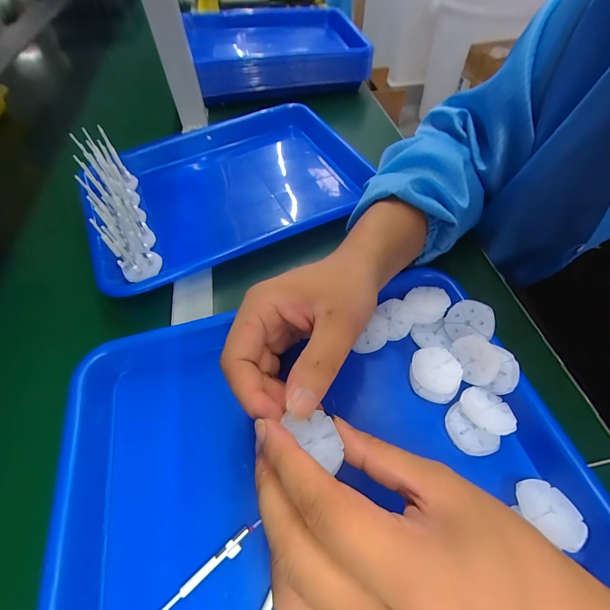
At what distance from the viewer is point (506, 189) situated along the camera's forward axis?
11.25 inches

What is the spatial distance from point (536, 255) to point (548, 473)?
0.190 metres

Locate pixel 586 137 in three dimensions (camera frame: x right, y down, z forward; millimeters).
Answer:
(196, -117, 215)

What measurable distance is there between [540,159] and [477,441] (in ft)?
0.738

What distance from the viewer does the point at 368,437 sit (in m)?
0.170

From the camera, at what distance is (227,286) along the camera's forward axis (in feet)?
1.091

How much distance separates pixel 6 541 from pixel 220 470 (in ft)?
1.613

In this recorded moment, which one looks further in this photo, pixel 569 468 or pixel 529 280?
pixel 529 280

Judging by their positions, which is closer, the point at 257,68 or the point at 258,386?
the point at 258,386

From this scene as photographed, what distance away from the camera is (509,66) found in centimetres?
25.3

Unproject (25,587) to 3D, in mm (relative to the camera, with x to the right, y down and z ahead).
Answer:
(-404, 409, 447)

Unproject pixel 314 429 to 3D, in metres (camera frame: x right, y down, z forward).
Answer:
(0.005, 0.068, 0.170)

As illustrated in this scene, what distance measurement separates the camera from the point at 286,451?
0.139 meters

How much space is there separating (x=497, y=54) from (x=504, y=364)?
1787mm

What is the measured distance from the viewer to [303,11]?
63.0 centimetres

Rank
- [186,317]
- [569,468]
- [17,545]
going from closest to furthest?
[569,468]
[186,317]
[17,545]

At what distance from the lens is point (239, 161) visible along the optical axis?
453 millimetres

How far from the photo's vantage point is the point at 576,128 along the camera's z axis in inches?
8.52

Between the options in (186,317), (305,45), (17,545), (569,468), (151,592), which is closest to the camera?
(151,592)

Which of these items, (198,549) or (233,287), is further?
(233,287)

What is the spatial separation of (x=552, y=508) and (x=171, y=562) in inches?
9.64

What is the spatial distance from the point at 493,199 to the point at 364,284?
19.7cm

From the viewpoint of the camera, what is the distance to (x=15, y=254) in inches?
19.67
